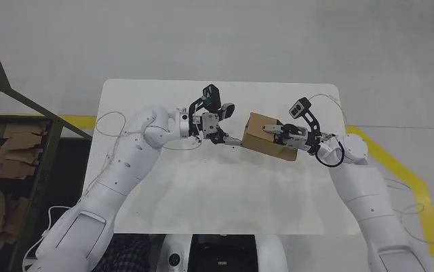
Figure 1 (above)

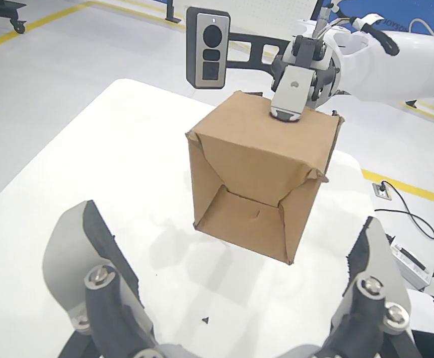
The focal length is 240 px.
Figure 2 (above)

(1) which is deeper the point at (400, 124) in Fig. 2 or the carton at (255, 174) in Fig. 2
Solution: the point at (400, 124) in Fig. 2
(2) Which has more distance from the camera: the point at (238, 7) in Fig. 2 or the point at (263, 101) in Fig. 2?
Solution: the point at (238, 7) in Fig. 2
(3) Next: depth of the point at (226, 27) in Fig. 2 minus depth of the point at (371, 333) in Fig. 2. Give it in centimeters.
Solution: ~17.0cm
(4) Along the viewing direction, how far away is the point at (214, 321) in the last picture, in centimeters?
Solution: ~25.9cm
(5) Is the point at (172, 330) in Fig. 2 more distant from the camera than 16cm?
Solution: yes
